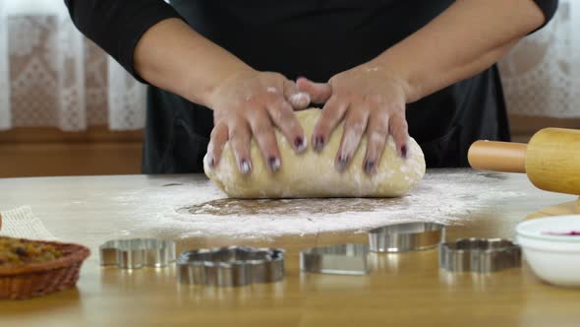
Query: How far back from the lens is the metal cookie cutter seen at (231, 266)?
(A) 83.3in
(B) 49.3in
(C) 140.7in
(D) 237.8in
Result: B
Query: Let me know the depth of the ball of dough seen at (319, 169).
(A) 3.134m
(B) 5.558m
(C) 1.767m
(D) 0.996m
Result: C
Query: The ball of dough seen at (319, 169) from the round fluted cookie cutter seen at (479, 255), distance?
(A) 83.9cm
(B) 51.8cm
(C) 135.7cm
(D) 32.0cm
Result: B
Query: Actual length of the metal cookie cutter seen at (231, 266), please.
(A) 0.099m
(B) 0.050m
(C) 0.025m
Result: A
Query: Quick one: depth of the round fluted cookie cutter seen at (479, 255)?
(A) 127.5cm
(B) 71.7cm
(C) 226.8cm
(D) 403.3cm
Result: A
